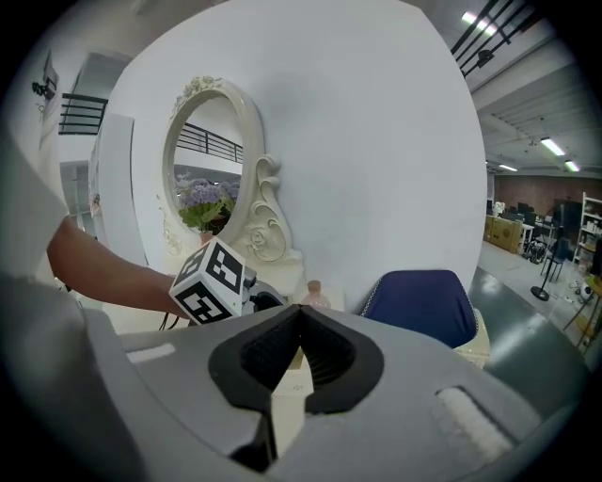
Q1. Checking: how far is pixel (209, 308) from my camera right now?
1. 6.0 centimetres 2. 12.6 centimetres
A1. 2.

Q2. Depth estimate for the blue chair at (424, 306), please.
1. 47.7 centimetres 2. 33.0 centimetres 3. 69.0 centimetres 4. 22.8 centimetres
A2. 2.

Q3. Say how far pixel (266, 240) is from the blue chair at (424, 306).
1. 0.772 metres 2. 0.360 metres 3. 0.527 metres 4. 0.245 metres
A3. 3.

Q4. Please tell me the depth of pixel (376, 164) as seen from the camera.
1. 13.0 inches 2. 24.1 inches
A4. 1.

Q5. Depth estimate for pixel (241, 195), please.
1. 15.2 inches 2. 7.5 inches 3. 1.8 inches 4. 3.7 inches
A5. 1.

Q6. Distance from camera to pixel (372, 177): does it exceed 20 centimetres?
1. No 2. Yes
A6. 2.

